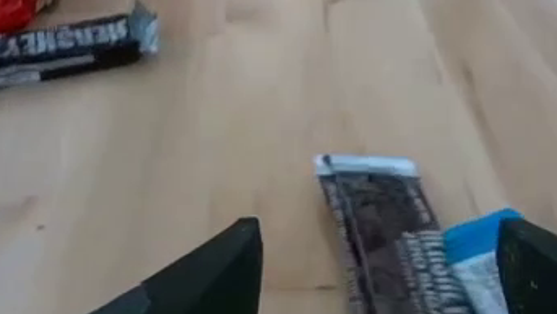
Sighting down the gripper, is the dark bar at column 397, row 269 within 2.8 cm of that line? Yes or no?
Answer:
Yes
